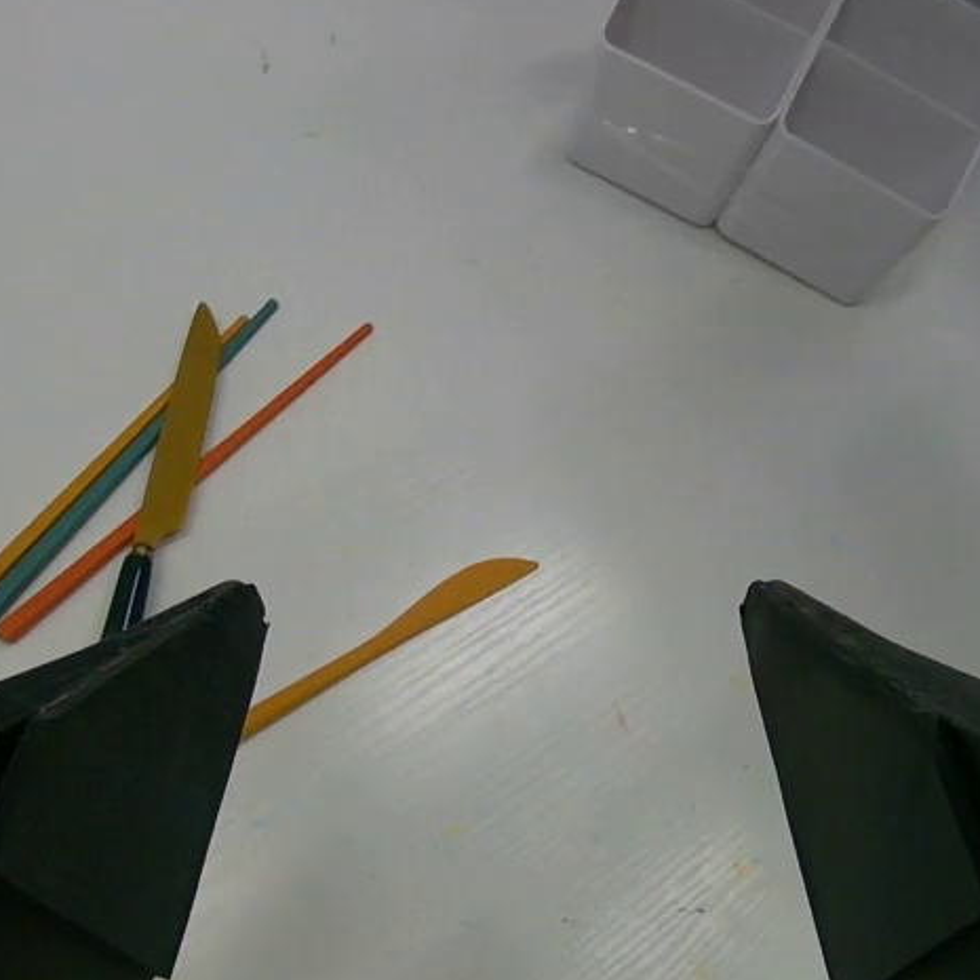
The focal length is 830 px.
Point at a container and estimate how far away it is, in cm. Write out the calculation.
Pixel: (879, 138)
Edge pixels: (810, 67), (975, 161)
Size in the image = sqrt((975 - 810)**2 + (161 - 67)**2) = 190 px
Real size ~ 9.2 cm
Depth = focal length * real size / size in the image = 830 * 9.2 / 190 = 40.2 cm
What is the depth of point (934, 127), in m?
0.399
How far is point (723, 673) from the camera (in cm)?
33.2
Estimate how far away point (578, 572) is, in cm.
33.6
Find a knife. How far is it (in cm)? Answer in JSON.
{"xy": [169, 490], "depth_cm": 30.3}
